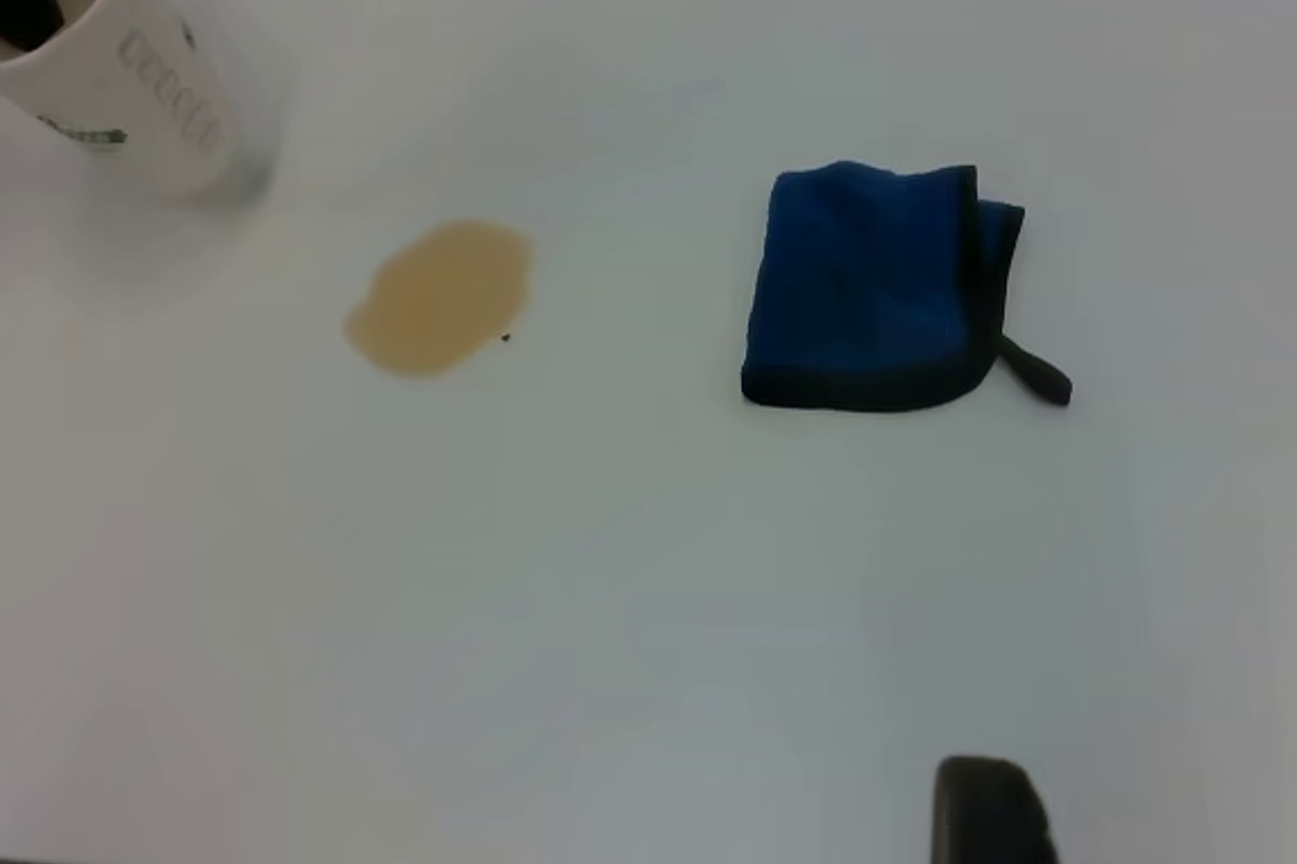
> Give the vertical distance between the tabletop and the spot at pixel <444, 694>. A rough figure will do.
Around 0.00 meters.
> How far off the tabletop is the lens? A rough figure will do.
Around 0.47 meters.
